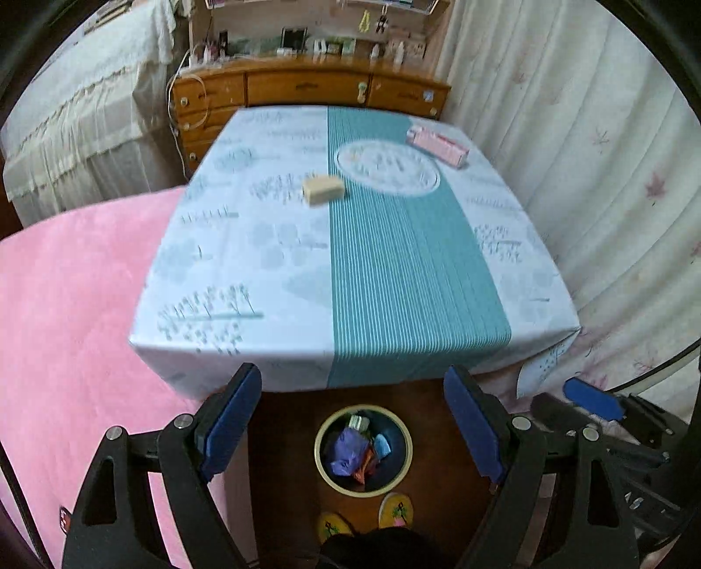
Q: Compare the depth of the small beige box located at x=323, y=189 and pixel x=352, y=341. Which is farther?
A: the small beige box located at x=323, y=189
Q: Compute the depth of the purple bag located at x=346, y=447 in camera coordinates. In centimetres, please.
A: 61.9 cm
